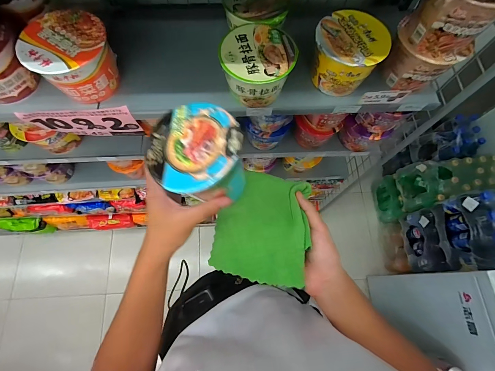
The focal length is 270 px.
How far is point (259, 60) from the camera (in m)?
0.492
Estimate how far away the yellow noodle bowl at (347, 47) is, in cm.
54.5
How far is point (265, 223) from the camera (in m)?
0.378
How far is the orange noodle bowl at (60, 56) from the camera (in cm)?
52.2
